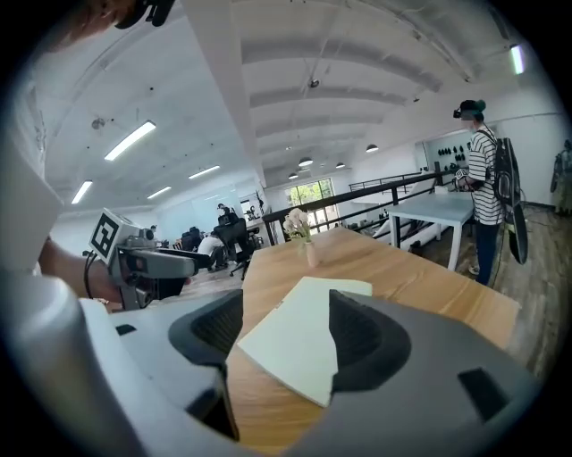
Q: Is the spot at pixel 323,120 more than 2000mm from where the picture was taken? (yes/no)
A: Yes.
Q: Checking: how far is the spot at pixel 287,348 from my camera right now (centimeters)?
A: About 23.6cm from the camera.
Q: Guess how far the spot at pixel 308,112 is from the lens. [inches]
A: 142.6in from the camera.
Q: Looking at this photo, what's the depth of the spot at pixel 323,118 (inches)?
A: About 161.1in from the camera.
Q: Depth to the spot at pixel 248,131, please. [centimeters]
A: I'd estimate 158.8cm.
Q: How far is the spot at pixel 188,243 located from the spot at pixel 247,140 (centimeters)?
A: They're about 462.8cm apart.
